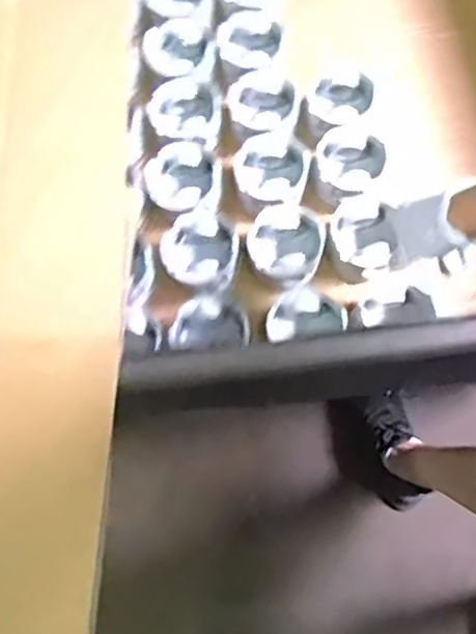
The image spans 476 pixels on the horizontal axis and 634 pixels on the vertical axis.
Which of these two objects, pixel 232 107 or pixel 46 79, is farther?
pixel 232 107

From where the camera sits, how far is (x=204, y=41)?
886mm

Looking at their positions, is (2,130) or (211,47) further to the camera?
(211,47)

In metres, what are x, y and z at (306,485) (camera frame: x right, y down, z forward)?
(0.124, 0.301, 1.192)

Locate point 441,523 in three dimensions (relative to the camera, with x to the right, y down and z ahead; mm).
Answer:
(353, 357, 1150)

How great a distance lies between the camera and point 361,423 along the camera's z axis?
1184 millimetres

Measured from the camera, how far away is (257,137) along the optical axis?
2.754ft

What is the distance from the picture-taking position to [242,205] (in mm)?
867

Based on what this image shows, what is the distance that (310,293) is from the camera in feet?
2.586

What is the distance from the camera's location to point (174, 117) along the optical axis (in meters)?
0.891

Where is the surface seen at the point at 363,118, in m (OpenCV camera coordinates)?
(0.166, -0.263, 0.834)

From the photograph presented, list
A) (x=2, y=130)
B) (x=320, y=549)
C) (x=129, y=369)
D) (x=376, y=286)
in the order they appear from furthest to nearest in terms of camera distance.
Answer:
(x=320, y=549) → (x=376, y=286) → (x=2, y=130) → (x=129, y=369)

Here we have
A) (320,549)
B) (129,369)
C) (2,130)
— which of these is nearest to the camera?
(129,369)

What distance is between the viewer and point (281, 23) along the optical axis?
34.32 inches

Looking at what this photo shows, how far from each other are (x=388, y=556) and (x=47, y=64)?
0.948 m

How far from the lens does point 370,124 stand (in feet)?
2.732

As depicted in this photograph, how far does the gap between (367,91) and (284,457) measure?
26.21 inches

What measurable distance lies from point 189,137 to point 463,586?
34.09 inches

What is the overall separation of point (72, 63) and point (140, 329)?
31.5 centimetres

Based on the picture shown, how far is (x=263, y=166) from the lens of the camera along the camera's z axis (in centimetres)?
84.5

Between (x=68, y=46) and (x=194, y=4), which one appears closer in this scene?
(x=68, y=46)

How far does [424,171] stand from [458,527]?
655mm

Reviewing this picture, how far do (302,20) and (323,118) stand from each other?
157 mm
